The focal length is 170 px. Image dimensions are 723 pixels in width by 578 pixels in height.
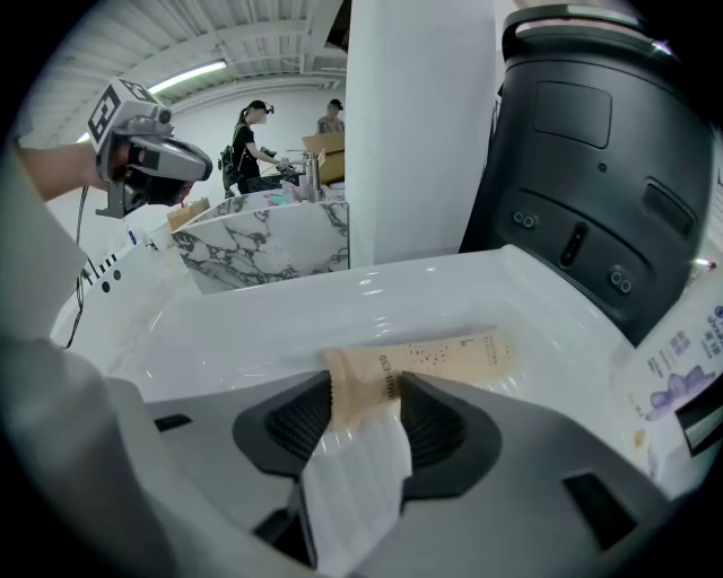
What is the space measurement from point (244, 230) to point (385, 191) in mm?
329

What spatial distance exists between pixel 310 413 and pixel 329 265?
43.9 centimetres

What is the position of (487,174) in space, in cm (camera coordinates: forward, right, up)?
(31.8, 30.1, 28.2)

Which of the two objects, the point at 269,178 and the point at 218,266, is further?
the point at 269,178

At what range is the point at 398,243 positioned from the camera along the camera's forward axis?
34.1 centimetres

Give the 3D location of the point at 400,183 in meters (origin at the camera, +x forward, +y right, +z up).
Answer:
(0.265, 0.062, 0.183)

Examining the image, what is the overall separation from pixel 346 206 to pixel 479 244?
14.19 inches

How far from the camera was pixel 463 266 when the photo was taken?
0.649ft

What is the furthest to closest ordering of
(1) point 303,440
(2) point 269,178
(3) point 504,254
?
(2) point 269,178, (3) point 504,254, (1) point 303,440

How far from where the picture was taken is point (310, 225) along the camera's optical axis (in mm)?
398

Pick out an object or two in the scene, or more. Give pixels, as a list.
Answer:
- counter (338, 298)
- tube (446, 358)

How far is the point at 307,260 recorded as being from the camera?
1.485 ft

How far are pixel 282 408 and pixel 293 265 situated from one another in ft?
1.416

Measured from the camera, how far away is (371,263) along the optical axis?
36.2 cm

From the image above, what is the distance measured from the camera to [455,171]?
27.0 cm

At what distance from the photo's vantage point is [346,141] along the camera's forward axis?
0.331 meters

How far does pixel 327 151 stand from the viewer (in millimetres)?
1176

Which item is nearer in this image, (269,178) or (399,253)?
(399,253)
